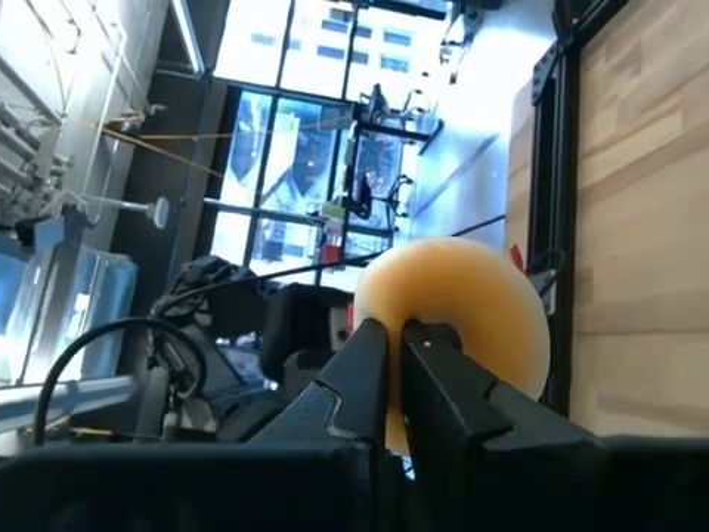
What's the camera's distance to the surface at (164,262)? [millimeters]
4215 mm
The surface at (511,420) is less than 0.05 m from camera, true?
Nope
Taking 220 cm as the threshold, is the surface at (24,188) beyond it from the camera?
Yep
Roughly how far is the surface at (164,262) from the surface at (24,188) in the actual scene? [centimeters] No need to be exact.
147 cm
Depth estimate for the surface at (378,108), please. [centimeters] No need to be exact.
471 cm
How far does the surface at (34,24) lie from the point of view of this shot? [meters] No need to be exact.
2.88 m
